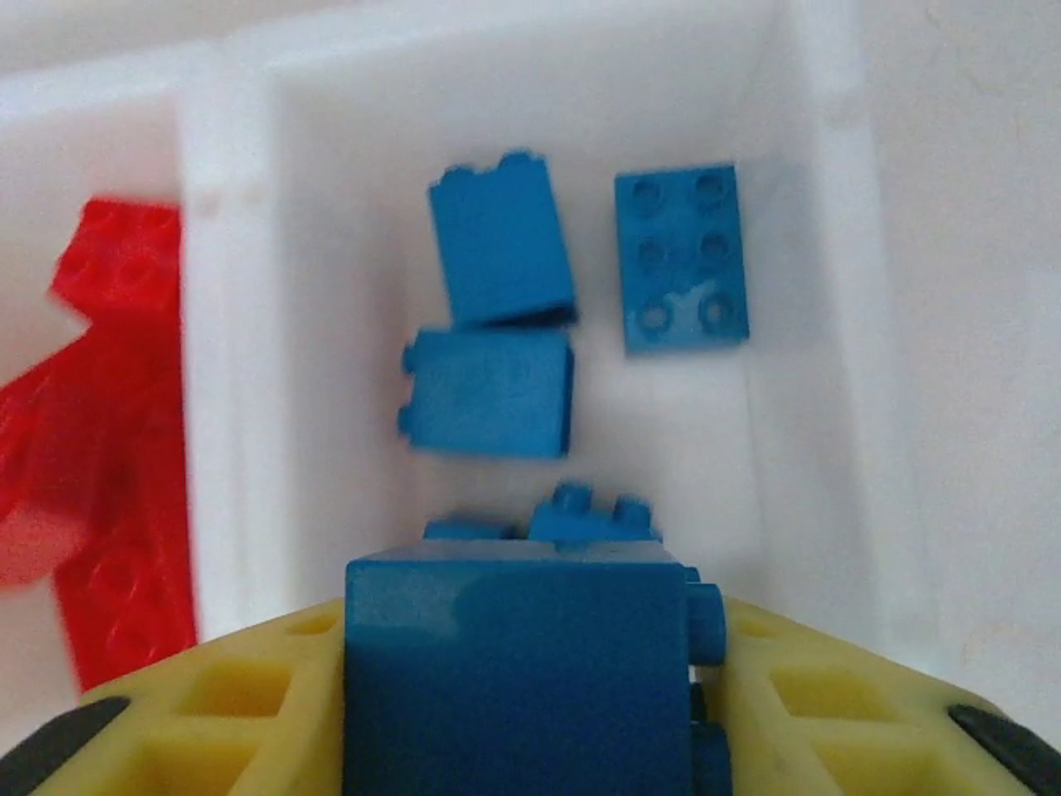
Input: Sweeping your gaze from the left side of the picture, which of the blue lego located at (x=675, y=216) or the blue brick located at (x=491, y=390) would you notice earlier?
Output: The blue brick.
Input: To crop this photo so the blue lego located at (x=675, y=216) is cut out but the blue brick located at (x=491, y=390) stays in, which side should be trimmed: left or right?
Output: Right.
